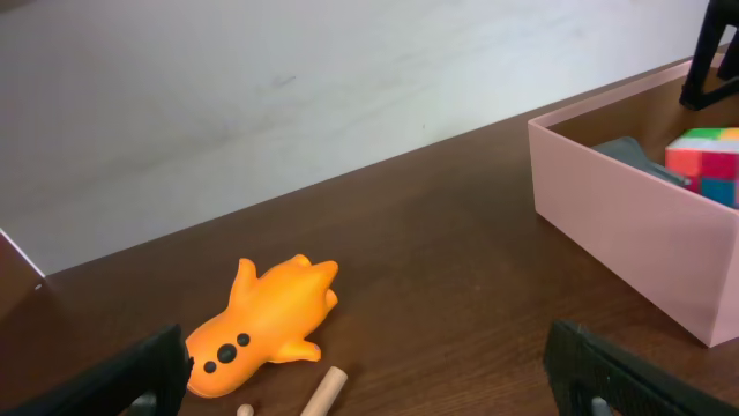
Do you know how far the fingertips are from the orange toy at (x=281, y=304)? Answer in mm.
The gap is 231 mm.

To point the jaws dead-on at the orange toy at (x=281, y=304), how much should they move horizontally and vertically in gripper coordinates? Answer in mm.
In the end effector's frame, pointing the fingers straight at the orange toy at (x=281, y=304) calls for a shift of 73 mm left and 135 mm down.

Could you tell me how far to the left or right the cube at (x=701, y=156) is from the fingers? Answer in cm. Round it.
27 cm right to line up with the cube at (x=701, y=156).

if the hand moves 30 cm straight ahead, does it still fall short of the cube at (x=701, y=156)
No

